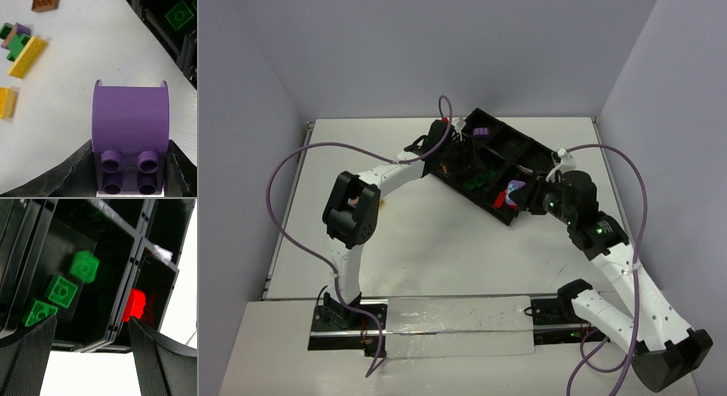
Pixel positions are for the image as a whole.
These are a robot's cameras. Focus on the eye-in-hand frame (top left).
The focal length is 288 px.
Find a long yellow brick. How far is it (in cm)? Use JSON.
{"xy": [28, 56], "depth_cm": 55.4}
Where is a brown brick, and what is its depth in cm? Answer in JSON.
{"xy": [46, 2], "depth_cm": 56.4}
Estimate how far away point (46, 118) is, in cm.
52.8
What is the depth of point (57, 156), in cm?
49.8
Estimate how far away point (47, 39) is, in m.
0.561
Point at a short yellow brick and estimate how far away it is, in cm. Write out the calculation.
Pixel: (5, 102)
Edges: (2, 118), (8, 88)
Size in the image = √((8 - 2)² + (118 - 88)²) = 31 px
Real size ≈ 6.1 cm
Depth = focal length × real size / size in the image = 288 × 6.1 / 31 = 56.7 cm
